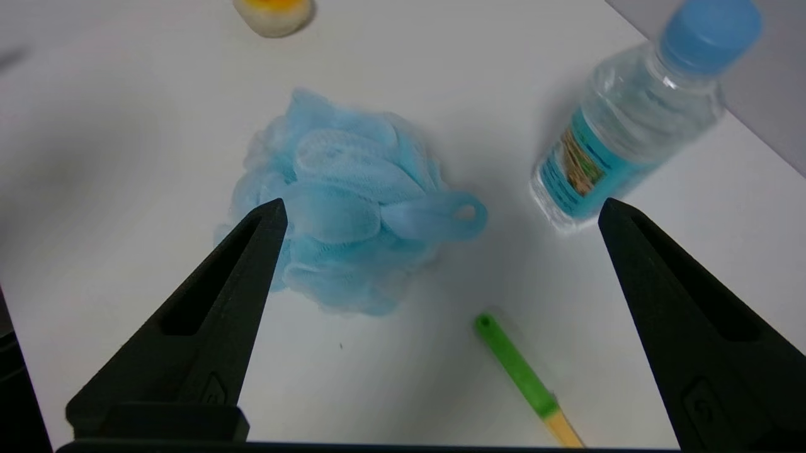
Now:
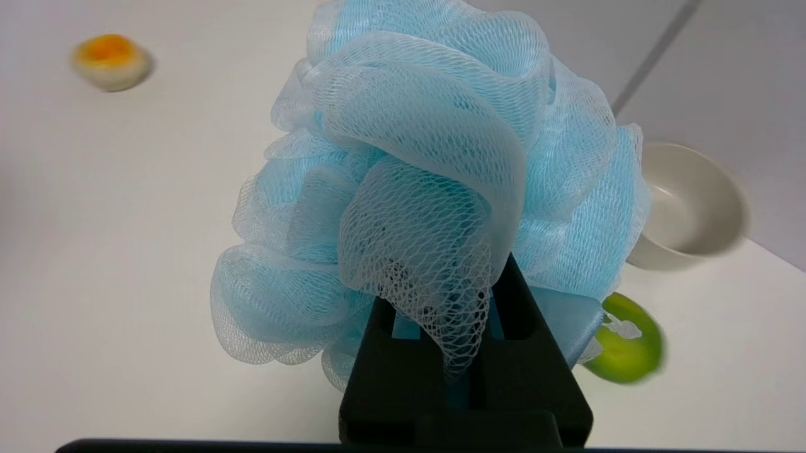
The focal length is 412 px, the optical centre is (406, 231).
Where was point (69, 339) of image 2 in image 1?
hidden
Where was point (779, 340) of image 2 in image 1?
out of view
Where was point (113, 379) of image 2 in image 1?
hidden
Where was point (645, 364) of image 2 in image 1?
out of view
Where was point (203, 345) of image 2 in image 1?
[328, 371]
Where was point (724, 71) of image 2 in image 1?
out of view
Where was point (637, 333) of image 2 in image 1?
out of view
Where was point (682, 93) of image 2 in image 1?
out of view
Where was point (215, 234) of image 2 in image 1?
hidden
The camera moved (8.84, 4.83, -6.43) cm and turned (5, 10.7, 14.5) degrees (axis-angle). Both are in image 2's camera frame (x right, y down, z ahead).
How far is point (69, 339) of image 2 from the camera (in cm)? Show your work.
Match in image 1: hidden, so can't triangulate
Depth by eye: about 32.1 cm
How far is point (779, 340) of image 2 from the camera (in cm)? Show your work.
Match in image 1: out of view, so can't triangulate
Depth by eye: about 38.2 cm
